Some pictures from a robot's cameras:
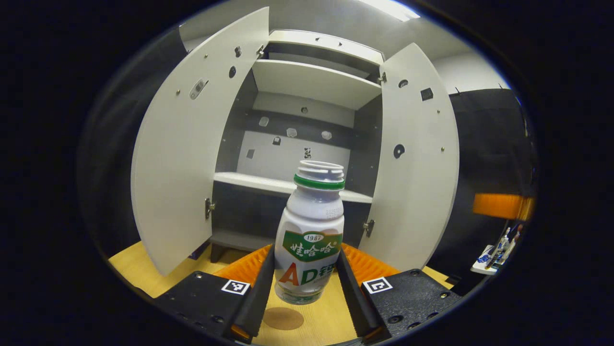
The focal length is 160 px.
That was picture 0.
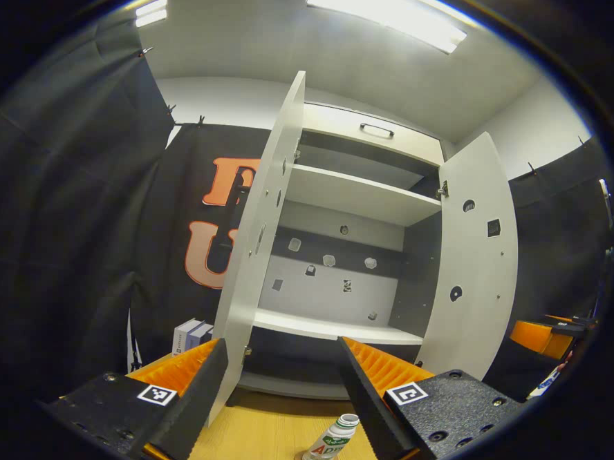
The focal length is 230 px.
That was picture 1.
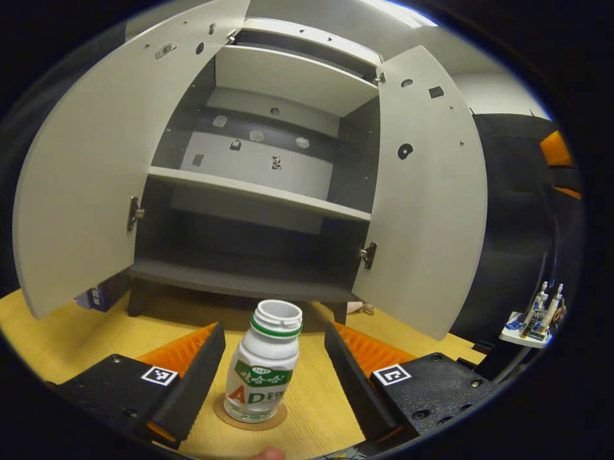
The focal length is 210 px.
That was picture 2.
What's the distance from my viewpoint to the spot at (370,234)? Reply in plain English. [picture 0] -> That's 39.5 cm.
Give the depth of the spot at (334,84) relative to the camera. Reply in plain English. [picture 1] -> The depth is 176.4 cm.
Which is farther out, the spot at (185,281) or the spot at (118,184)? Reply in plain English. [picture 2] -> It's the spot at (185,281).
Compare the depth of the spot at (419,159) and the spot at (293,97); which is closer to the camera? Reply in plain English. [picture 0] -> The spot at (419,159) is nearer the lens.
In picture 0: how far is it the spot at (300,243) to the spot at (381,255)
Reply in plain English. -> Best guess: 36.1 cm.
